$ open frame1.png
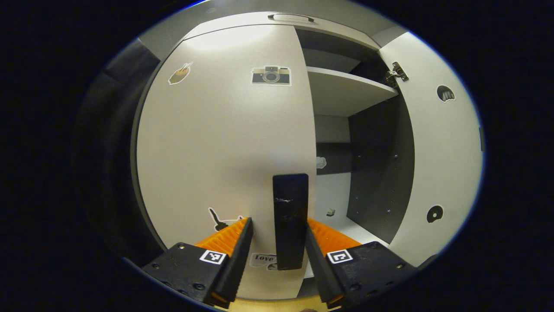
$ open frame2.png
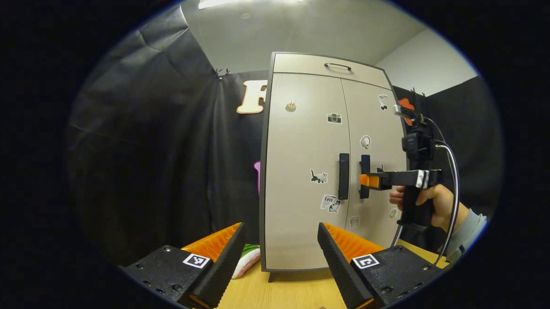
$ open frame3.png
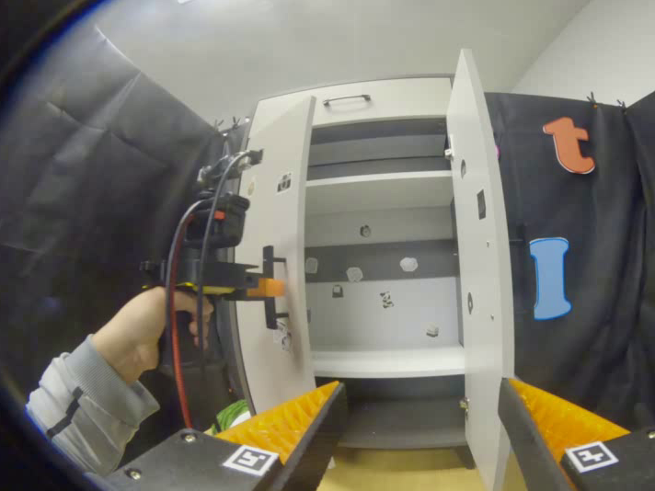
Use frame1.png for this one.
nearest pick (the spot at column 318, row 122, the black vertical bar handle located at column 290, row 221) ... The black vertical bar handle located at column 290, row 221
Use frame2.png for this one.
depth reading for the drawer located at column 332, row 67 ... 46 cm
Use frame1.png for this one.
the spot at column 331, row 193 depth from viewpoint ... 47 cm
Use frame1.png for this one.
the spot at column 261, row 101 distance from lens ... 14 cm
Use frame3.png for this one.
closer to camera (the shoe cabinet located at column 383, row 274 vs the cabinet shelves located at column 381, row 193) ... The cabinet shelves
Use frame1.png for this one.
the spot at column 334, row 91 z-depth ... 25 cm
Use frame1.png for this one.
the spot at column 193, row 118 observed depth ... 13 cm
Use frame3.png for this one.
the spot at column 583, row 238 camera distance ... 61 cm
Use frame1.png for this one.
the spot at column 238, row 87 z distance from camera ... 14 cm
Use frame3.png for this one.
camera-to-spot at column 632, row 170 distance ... 52 cm
